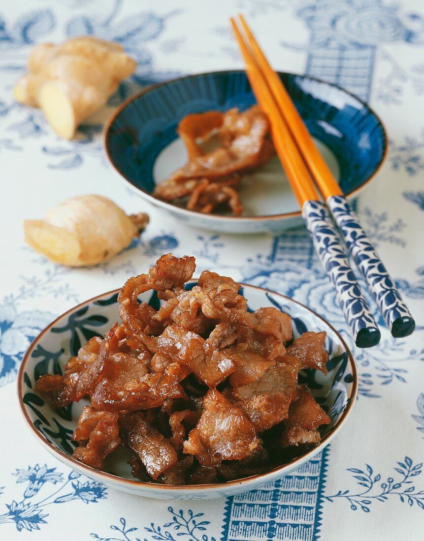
> is the point at (65, 414) closer than 40 inches to the camera
Format: JSON
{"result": true}
> Judging by depth only, is the chopstick at (314, 210) nearer to the viewer than the blue glazed bowl at (117, 465)? Format: JSON
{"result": false}
> need distance the pair of chopsticks at (322, 212) to the blue glazed bowl at (117, 465)
Give it in inches. Format: JSON
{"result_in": 7}
> What's the camera's distance to the pair of chopsticks at (322, 212)? Give it in inches. Format: JSON
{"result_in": 20}
> How far away from the viewer does the ginger root at (83, 231) sit? Give it in inches. Format: JSON
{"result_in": 21}
> At what distance from the camera does the point at (62, 162) appear? Give it in inches. Format: JSON
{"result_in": 25}
